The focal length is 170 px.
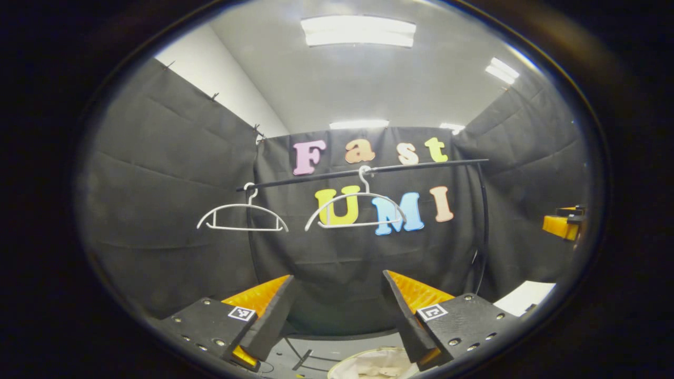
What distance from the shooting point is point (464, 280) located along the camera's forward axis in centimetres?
92.1

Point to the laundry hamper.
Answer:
[375,363]

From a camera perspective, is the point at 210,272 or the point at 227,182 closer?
the point at 210,272

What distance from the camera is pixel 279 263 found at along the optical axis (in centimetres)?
104.2

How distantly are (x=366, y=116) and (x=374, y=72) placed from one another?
1108mm

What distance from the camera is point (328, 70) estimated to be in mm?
1768

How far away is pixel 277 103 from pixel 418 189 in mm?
2875

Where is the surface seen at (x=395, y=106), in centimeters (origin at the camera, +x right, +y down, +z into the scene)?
(100.3, -164.5, 239.0)

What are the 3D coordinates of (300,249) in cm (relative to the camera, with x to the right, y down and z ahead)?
(-24.5, 45.0, 107.8)

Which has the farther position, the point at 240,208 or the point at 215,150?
the point at 240,208

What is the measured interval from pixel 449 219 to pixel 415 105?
2278 mm

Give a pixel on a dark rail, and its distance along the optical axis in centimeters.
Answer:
[421,165], 50.1 centimeters

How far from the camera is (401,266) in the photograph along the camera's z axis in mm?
1012

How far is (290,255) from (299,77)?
8.564 feet

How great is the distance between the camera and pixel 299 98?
2.433 metres

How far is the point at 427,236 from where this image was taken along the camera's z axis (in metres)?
1.046

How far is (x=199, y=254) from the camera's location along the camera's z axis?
0.643 meters

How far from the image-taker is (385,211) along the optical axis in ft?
3.784

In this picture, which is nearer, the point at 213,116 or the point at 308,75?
the point at 213,116
